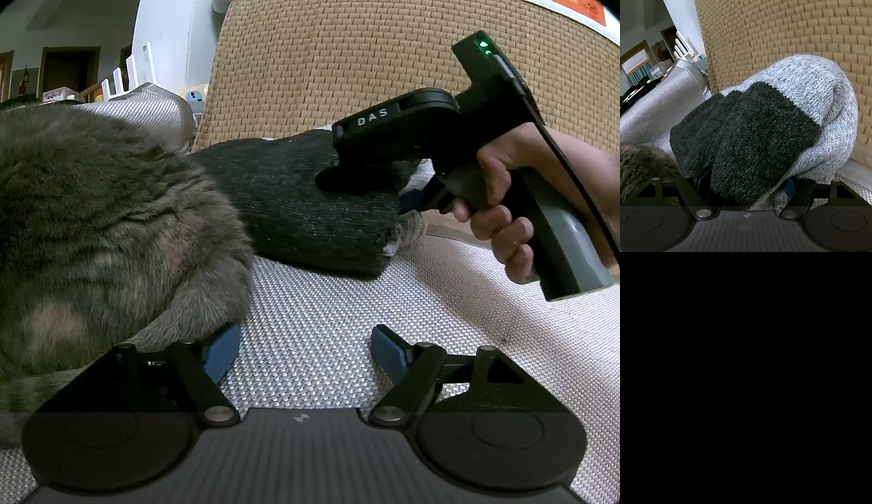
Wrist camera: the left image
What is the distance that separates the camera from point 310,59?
352 mm

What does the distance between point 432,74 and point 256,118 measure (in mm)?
270

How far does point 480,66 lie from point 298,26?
13.57 inches

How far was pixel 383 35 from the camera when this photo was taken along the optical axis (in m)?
0.308

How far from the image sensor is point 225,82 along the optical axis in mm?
402

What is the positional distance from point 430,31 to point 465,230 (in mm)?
291

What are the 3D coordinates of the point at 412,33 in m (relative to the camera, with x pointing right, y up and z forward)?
(0.154, 0.319, 0.293)

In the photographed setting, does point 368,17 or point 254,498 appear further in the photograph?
point 368,17

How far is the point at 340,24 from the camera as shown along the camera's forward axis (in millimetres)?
321

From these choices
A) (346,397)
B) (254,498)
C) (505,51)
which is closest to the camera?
(254,498)

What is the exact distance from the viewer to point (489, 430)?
46mm

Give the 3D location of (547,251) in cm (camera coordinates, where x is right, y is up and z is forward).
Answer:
(13.4, 0.3, 11.6)

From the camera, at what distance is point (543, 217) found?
4.59 inches

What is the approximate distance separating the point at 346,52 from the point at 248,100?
0.169m

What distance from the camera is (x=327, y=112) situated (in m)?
0.365

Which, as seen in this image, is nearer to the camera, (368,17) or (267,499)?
(267,499)

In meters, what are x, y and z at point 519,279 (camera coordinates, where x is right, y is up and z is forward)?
(0.127, -0.013, 0.133)

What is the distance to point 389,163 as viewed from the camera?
0.209 m

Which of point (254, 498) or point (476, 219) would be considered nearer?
point (254, 498)

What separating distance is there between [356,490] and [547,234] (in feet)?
0.511

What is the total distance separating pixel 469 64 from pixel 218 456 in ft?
0.751

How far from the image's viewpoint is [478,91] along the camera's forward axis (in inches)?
5.10

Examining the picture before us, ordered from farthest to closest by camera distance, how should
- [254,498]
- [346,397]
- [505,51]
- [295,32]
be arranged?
[295,32], [505,51], [346,397], [254,498]
